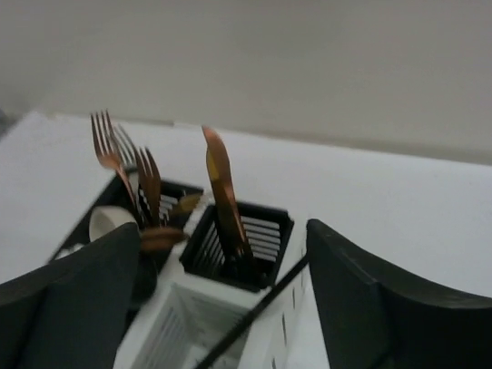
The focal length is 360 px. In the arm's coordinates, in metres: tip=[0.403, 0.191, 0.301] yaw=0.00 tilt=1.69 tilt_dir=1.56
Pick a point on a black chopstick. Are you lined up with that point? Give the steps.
Black chopstick: at (242, 319)
Spot straight below the gripper: (254, 359)
Error right in the image ≈ -0.008 m
Error up in the image ≈ 0.030 m
Image right, in the arm's axes = (cos(yaw), sin(yaw)) = (cos(0.00), sin(0.00)) = (1.000, 0.000)
Image up, in the arm's axes = (-sin(yaw), cos(yaw)) = (0.000, 1.000)
Move = error right * image right + error up * image up = -0.008 * (1.000, 0.000) + 0.030 * (0.000, 1.000) = (-0.008, 0.030) m
Target = tip + move = (0.403, 0.191) + (-0.008, 0.030) = (0.395, 0.221) m
Length of the move = sqrt((-0.008)^2 + 0.030^2) = 0.031 m
Lined up (within 0.02 m)? 0.031 >= 0.02, so no
